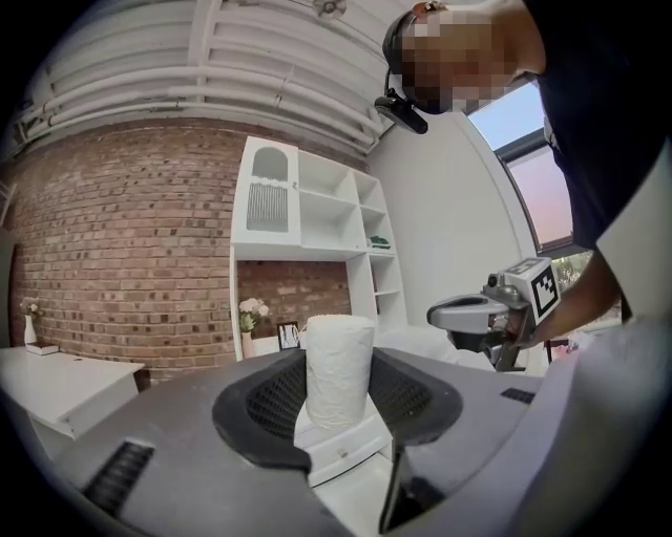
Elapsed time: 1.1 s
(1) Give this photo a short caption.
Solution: Gripper holding a white paper roll
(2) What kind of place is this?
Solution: An indoor room with white furniture
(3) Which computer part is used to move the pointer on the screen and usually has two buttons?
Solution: A mouse
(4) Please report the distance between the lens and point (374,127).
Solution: about 123.7 centimetres
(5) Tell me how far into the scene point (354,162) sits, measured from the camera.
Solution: about 168.3 centimetres
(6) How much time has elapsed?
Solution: 1.1 s
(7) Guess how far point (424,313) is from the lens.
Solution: about 118.0 centimetres
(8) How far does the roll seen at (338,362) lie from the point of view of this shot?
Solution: about 8.9 centimetres
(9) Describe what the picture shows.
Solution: A gripper with black jaws holds a white roll in a room with a brick wall and white shelves, while a person wearing a head-mounted device leans in on the right holding another device.
